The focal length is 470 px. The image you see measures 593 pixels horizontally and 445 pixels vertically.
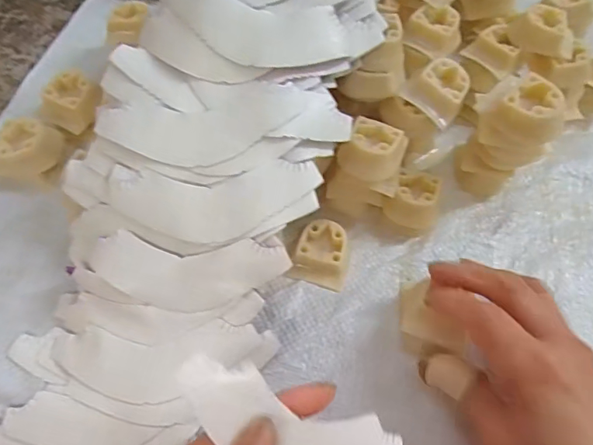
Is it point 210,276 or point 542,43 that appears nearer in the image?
point 210,276

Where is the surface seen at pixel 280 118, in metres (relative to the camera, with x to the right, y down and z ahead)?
(-0.009, -0.057, 0.257)

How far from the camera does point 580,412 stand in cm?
19.9

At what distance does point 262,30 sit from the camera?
0.257 metres

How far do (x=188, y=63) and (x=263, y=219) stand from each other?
0.330 ft

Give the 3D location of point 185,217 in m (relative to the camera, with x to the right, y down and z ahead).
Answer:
(-0.061, -0.003, 0.260)

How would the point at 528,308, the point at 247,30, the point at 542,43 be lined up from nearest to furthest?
1. the point at 528,308
2. the point at 247,30
3. the point at 542,43

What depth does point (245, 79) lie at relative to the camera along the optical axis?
10.37 inches

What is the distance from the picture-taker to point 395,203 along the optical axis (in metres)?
0.305

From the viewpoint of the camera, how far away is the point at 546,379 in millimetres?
200

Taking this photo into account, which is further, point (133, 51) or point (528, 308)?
point (133, 51)

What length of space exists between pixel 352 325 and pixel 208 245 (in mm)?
104

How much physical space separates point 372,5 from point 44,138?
0.766ft

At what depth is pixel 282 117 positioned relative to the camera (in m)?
0.258

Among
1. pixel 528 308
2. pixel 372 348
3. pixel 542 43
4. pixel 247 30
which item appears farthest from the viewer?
pixel 542 43

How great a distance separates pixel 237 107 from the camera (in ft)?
0.859

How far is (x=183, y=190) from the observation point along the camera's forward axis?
0.856ft

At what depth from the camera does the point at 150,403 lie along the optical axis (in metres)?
0.257

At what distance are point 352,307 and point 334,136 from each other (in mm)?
109

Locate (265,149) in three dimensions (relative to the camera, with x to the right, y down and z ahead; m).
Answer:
(-0.017, -0.040, 0.257)

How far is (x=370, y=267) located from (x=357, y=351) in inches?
2.31

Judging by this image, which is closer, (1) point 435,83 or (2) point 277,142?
(2) point 277,142

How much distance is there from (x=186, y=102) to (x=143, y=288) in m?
0.108
